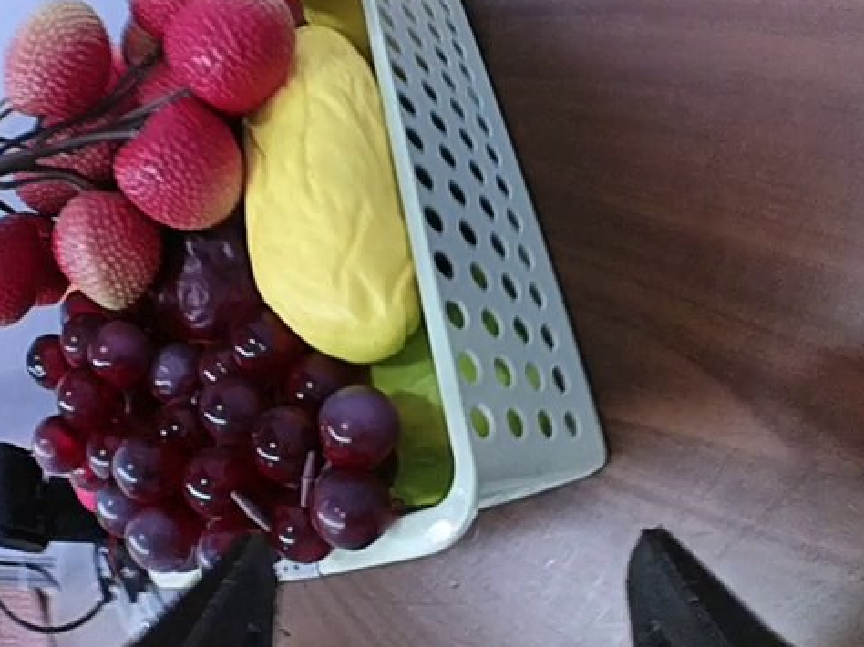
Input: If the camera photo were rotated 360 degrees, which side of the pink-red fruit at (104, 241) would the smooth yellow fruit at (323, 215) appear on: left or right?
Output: right
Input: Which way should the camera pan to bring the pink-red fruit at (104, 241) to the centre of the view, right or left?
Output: left
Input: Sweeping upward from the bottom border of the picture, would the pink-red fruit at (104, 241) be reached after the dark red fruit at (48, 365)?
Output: yes
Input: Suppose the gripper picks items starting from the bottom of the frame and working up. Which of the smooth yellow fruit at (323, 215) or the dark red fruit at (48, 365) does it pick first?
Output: the dark red fruit
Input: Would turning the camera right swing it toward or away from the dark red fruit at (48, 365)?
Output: away from
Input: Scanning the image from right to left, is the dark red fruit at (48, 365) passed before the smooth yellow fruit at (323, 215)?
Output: no
